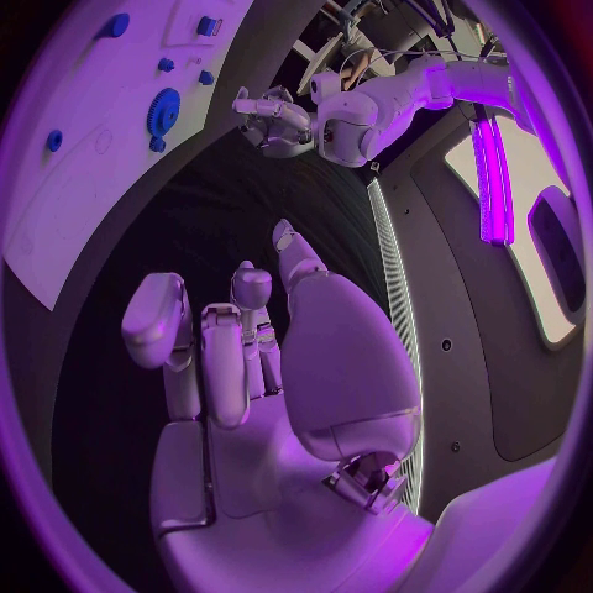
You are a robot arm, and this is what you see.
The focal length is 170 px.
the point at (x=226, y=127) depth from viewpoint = 390 millimeters
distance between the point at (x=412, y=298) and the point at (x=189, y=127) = 1812 millimeters
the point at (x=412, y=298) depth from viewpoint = 1375 millimeters
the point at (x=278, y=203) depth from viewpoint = 940 millimeters
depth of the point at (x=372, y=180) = 2579 millimeters
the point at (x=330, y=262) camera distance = 1170 millimeters
